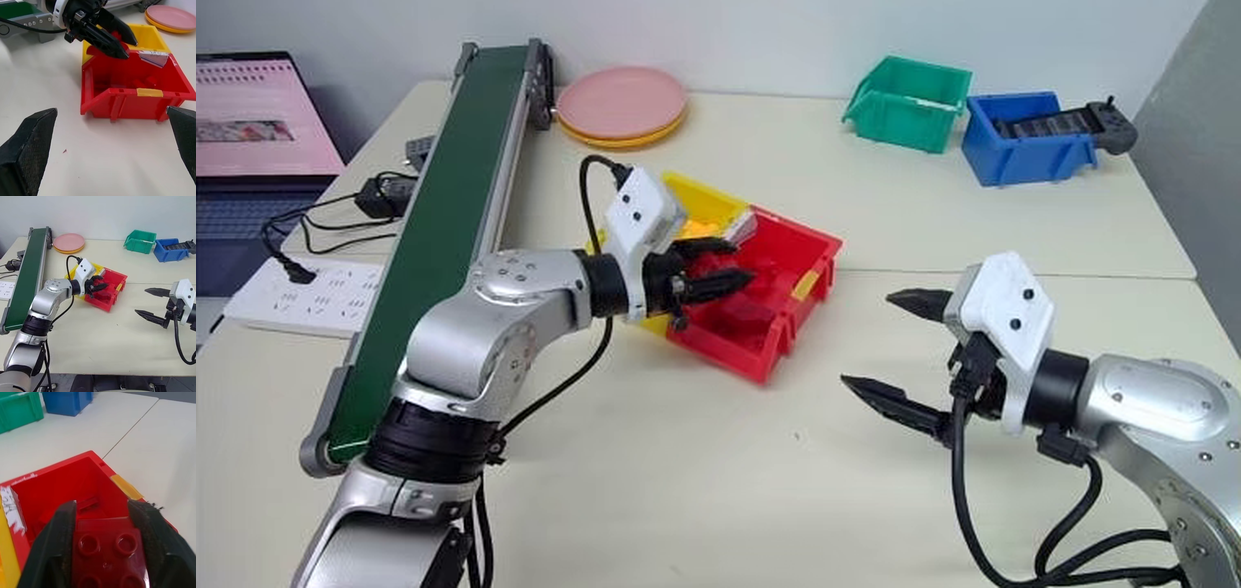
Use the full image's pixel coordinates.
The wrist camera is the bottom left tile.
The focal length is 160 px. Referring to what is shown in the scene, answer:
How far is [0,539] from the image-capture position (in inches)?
5.10

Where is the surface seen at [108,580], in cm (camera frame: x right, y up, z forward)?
(0.4, -3.7, 6.5)

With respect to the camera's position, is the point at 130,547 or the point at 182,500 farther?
the point at 182,500

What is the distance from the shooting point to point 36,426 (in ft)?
1.42

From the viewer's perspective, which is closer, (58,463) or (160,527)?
(160,527)

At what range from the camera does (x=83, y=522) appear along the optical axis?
0.09 metres

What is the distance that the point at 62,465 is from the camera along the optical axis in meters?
0.19

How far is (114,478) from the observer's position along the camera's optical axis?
0.563 feet

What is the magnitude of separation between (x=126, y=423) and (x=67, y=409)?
17.2cm

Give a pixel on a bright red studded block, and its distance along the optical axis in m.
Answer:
(107,555), 0.069 m

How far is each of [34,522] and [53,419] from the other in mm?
353

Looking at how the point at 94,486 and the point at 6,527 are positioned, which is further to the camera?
the point at 94,486

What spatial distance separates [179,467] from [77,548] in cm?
27.7

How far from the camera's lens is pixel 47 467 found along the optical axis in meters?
0.19

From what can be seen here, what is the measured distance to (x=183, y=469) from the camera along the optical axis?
28.8 cm

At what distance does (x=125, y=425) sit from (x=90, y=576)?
41.3 centimetres

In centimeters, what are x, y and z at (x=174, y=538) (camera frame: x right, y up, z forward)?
(2.9, -1.9, 6.4)

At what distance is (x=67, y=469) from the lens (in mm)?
196
